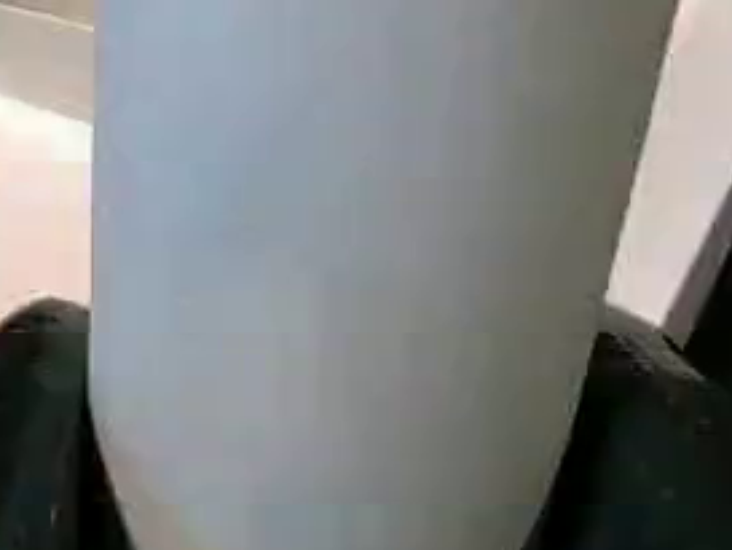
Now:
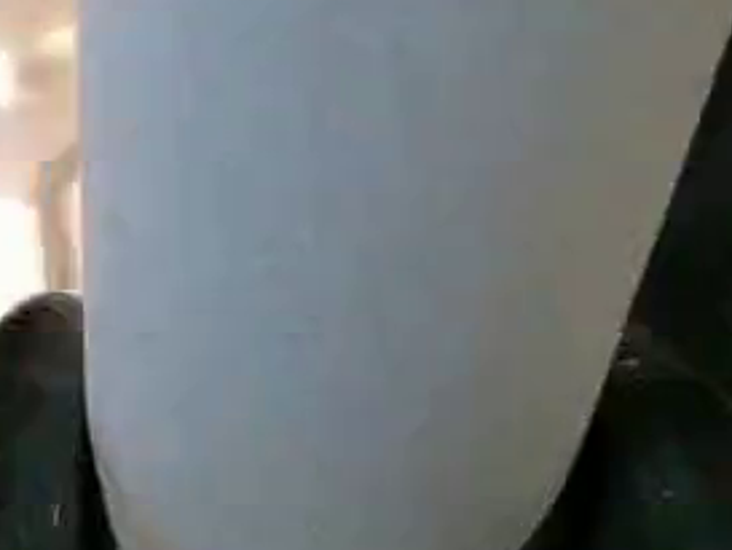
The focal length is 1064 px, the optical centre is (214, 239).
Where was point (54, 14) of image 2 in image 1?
out of view
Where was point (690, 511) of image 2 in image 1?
on the gripper
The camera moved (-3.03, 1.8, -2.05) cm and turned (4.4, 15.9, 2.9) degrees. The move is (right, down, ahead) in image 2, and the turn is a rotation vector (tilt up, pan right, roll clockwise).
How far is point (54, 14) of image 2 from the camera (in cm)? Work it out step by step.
In image 1: out of view, so can't triangulate
Depth by eye ≈ 37.4 cm
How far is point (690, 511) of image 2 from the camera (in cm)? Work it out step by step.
In image 1: it moves with the camera, so can't triangulate
Depth by eye ≈ 6.4 cm
